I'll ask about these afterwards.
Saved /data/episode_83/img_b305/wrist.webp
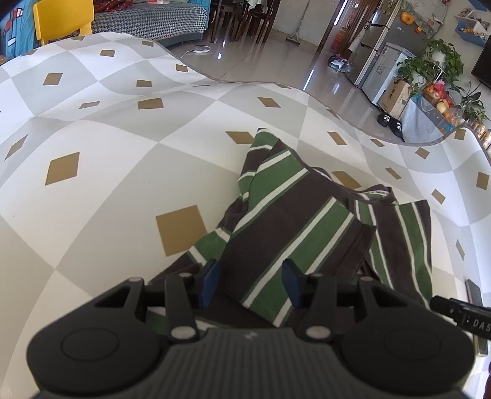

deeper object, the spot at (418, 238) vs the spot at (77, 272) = the spot at (418, 238)
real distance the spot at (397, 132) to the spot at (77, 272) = 208.8cm
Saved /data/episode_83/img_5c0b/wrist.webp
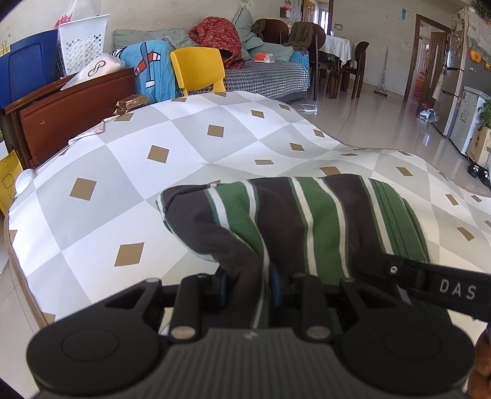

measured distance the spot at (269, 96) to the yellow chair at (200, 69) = 77.2cm
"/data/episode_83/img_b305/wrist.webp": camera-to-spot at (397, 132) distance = 154.5cm
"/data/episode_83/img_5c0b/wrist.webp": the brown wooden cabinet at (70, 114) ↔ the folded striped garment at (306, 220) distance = 71.4cm
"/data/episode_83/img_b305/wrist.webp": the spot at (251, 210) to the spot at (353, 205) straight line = 14.7cm
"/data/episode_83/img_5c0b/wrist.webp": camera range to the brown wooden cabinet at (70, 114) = 47.2cm
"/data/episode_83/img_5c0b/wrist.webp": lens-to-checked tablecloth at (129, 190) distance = 39.8cm
